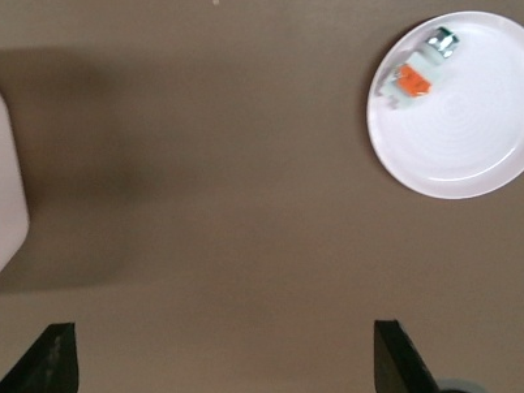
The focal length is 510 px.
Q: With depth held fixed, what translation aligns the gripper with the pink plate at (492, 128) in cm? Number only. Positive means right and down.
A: 25.2, -3.9
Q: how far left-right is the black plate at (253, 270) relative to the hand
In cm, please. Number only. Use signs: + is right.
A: Not in this picture
